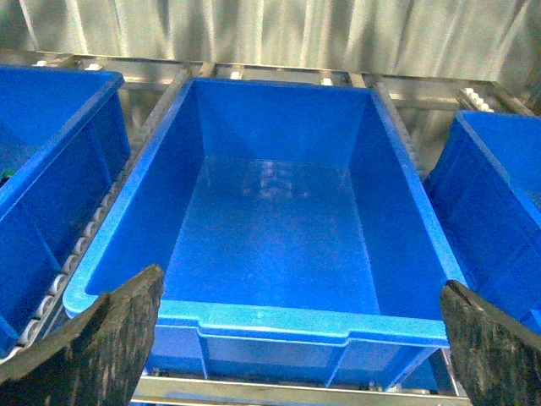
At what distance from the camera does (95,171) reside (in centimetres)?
56.4

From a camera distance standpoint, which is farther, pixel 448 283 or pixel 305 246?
pixel 305 246

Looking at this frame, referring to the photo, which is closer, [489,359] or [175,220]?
[489,359]

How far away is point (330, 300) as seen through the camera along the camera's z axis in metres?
0.487

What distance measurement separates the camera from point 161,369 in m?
0.379

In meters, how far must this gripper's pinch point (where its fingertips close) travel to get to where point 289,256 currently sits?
0.452

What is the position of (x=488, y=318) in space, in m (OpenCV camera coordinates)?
(0.054, 0.027, 0.082)

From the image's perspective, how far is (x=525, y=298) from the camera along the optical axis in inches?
15.52

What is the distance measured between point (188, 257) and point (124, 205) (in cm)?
19.0

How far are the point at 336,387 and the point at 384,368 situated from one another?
6.8 centimetres

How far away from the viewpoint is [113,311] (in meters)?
0.083

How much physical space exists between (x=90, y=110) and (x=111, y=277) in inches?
12.06

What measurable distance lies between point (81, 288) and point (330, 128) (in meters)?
0.554

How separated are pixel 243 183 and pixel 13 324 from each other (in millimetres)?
430

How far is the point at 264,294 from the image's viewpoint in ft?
1.614

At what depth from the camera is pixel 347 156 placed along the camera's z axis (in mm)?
733

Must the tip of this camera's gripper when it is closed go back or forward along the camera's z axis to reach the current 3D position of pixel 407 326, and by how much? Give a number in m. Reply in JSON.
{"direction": "forward", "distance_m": 0.174}

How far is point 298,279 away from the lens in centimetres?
51.5

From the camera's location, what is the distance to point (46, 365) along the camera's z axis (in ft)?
0.212

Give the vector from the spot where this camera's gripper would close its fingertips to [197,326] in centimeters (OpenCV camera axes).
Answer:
(-6.8, 7.4, 17.1)

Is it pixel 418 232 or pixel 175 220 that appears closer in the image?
pixel 418 232

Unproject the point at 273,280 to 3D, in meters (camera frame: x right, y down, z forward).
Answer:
(0.005, 0.110, 0.513)

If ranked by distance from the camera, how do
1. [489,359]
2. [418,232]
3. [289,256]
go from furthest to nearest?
1. [289,256]
2. [418,232]
3. [489,359]

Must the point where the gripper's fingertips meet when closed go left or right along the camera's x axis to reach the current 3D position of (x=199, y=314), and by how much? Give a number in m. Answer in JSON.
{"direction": "left", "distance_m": 0.067}

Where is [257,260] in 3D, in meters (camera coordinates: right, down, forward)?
(-0.020, 0.084, 0.542)

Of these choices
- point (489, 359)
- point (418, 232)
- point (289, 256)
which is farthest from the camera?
point (289, 256)

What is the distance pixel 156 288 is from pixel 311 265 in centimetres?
45.6
